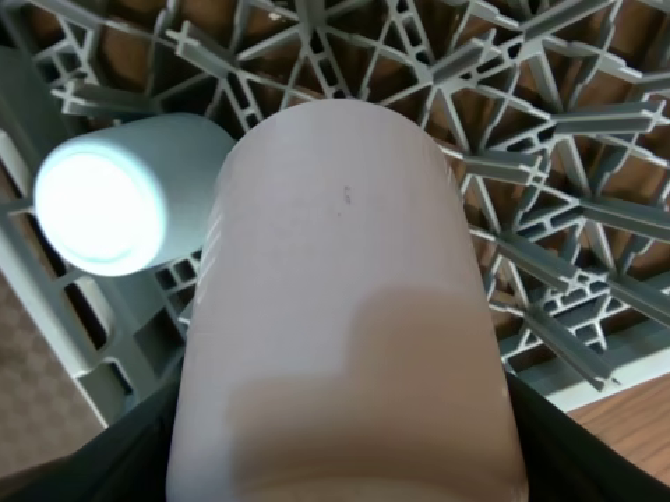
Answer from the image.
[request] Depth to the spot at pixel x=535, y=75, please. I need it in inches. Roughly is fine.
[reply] About 10 inches
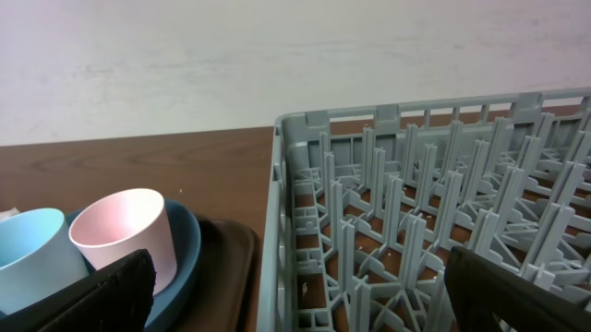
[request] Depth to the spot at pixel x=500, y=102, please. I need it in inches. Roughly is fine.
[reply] About 15 inches
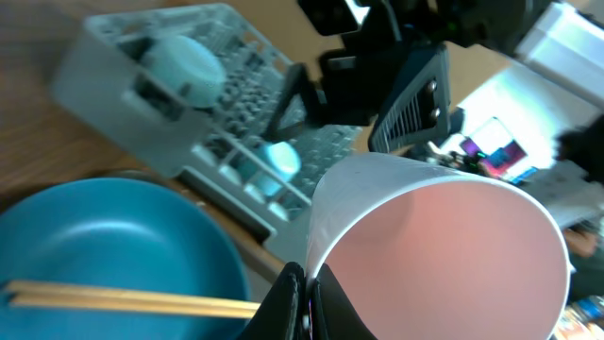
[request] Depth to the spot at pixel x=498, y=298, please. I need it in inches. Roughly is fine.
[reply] About 4 inches
